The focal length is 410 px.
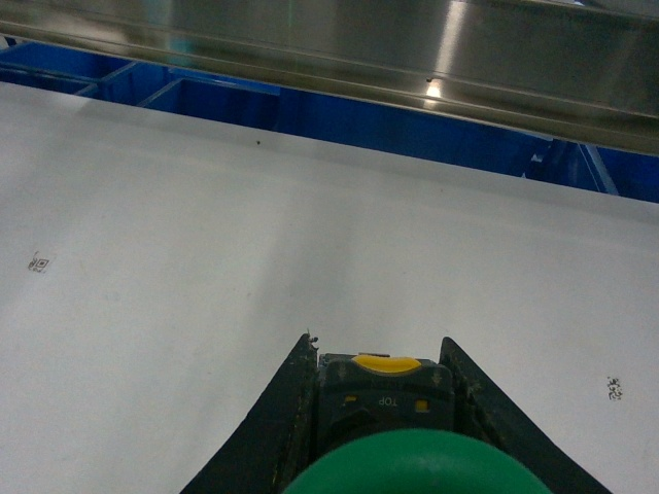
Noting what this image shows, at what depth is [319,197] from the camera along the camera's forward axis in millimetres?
407

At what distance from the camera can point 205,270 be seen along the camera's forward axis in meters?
0.341

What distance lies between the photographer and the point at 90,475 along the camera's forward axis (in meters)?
0.240

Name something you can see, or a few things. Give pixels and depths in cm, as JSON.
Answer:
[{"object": "green mushroom-cap push button", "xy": [407, 464], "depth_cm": 5.6}]

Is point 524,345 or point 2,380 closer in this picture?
point 2,380

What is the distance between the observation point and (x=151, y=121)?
46.2 cm

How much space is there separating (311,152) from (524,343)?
0.282m

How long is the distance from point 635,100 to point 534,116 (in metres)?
0.076

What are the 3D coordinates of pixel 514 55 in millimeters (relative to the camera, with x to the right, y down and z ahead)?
(143, -163, 331)

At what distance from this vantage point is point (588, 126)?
1.199 ft

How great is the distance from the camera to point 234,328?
0.309 meters

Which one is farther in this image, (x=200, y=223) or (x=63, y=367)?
(x=200, y=223)

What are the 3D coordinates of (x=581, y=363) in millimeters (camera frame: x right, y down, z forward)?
(190, 84, 319)

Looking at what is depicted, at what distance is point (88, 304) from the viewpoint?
0.311 metres

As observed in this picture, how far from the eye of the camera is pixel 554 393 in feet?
0.989

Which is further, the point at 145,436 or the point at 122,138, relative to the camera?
the point at 122,138

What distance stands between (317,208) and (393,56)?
15.0 cm

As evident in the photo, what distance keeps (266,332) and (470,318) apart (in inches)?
6.45
